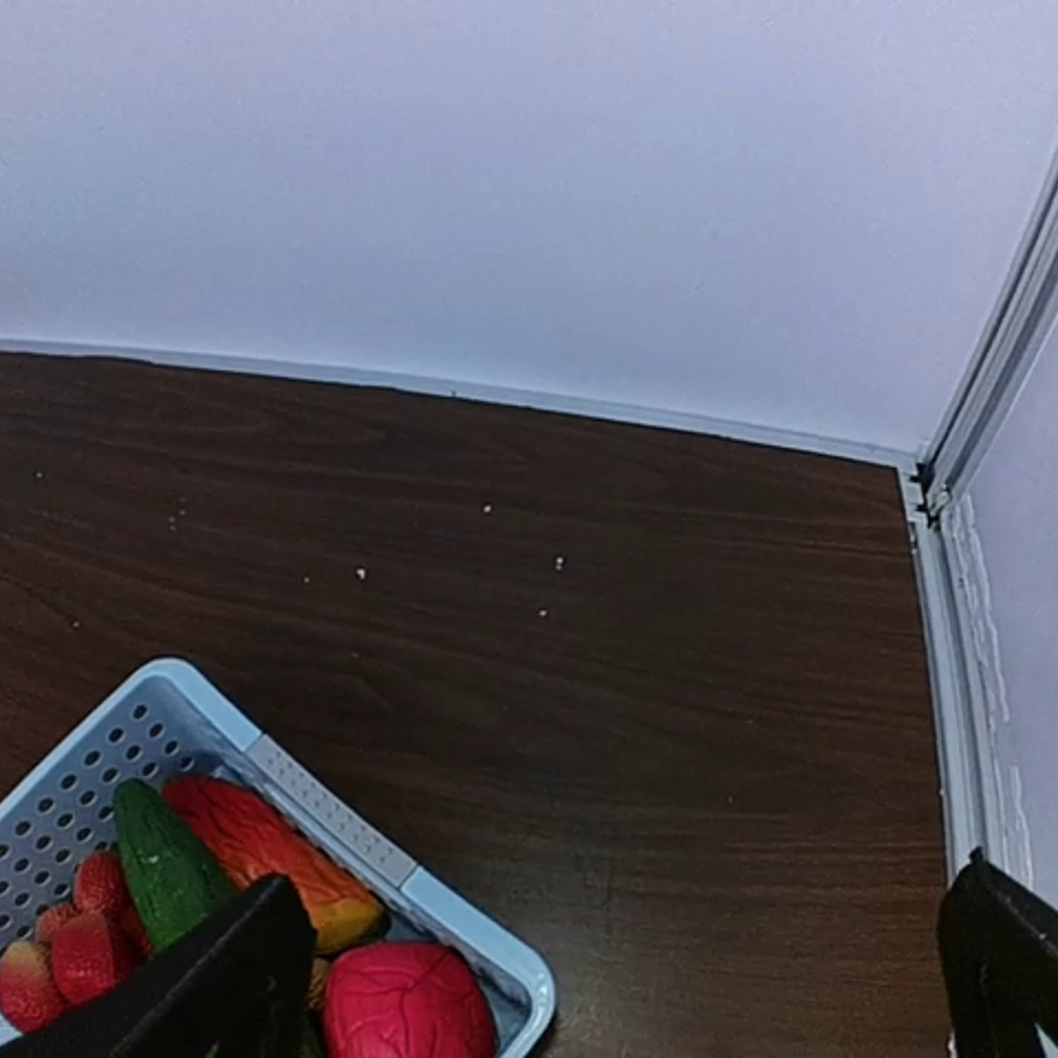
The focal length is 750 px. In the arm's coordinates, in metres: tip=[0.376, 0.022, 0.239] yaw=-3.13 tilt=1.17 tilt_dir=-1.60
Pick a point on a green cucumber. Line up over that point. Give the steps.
Green cucumber: at (177, 882)
Going straight down, the gripper lands at: (577, 1039)
Offset right in the image ~ -0.149 m
Offset up in the image ~ 0.031 m
Image right, in the arm's axes = (cos(yaw), sin(yaw)) = (cos(-3.13), sin(-3.13)) = (-1.000, -0.012)
Image up, in the arm's axes = (-sin(yaw), cos(yaw)) = (0.012, -1.000)
Move = offset right * image right + offset up * image up = -0.149 * (-1.000, -0.012) + 0.031 * (0.012, -1.000) = (0.149, -0.029) m
New position = tip + move = (0.376, 0.022) + (0.149, -0.029) = (0.525, -0.007) m
Length of the move = sqrt(0.149**2 + (-0.029)**2) = 0.152 m
Already lined up (within 0.02 m)? 0.152 >= 0.02, so no
